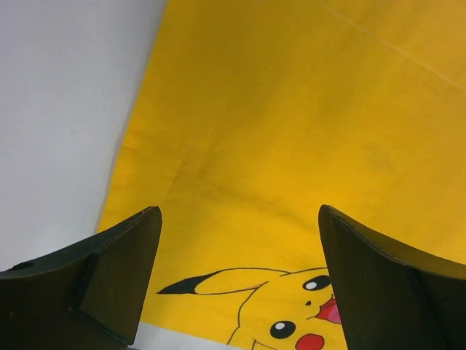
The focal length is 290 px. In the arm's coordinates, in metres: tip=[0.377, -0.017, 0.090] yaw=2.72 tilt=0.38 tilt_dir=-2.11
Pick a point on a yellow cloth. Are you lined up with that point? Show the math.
Yellow cloth: at (280, 109)
Going straight down, the gripper lands at: (234, 156)
Gap right in the picture ≈ 0.031 m
Gap up in the picture ≈ 0.036 m
Picture right, in the arm's axes = (cos(yaw), sin(yaw)) = (cos(2.72), sin(2.72)) = (-0.912, 0.409)
Picture up, in the arm's axes = (-sin(yaw), cos(yaw)) = (-0.409, -0.912)
Move = gap right × picture right + gap up × picture up = 0.031 × (-0.912, 0.409) + 0.036 × (-0.409, -0.912) = (-0.043, -0.020) m
New position = tip + move = (0.377, -0.017) + (-0.043, -0.020) = (0.334, -0.037) m
Distance to move = √((-0.043)² + (-0.020)²) = 0.047 m
Lined up (within 0.02 m)? 0.047 ≥ 0.02, so no
